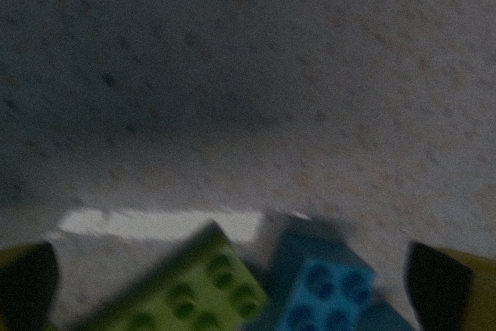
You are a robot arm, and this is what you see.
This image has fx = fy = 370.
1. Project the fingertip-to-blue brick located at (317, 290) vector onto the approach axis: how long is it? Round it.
2 centimeters
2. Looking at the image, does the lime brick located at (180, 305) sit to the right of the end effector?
No
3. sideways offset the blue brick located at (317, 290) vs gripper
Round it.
Right 3 centimeters
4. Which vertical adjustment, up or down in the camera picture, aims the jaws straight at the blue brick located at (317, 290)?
Down
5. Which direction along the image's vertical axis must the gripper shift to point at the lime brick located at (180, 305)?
Down
